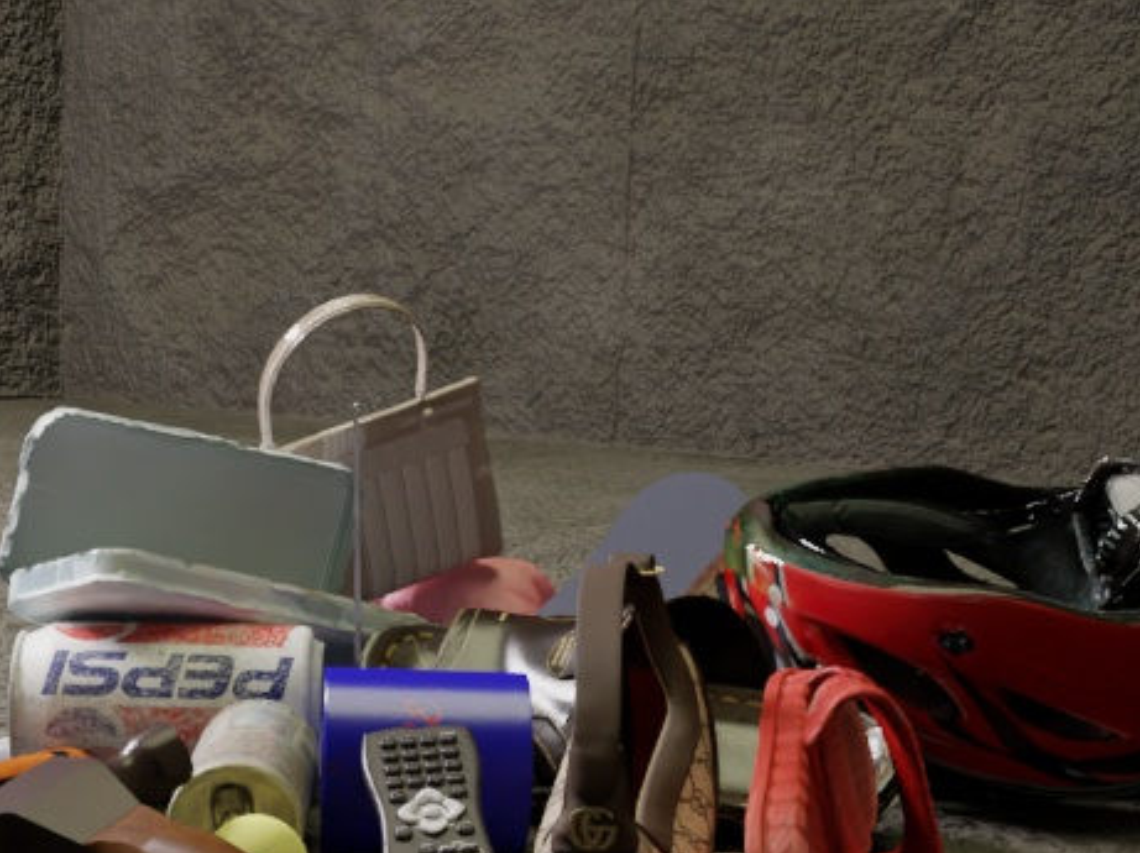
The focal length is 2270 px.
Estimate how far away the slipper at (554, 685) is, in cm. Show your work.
Edge pixels: (384, 661), (923, 786)
Actual size parallel to the image plane ≈ 25.0 cm
Apparent size = √((923 − 384)² + (786 − 661)²) = 553 px
Depth = focal length × actual size ÷ apparent size = 2270 × 25.0 ÷ 553 = 102.6 cm
